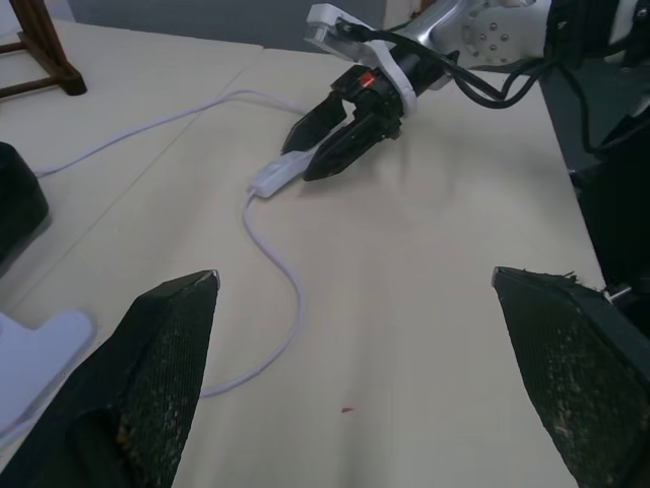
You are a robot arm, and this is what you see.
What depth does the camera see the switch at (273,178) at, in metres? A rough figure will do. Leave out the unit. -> 0.34
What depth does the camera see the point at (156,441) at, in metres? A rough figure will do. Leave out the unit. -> 0.06
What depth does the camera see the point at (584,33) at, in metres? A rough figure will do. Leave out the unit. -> 0.28
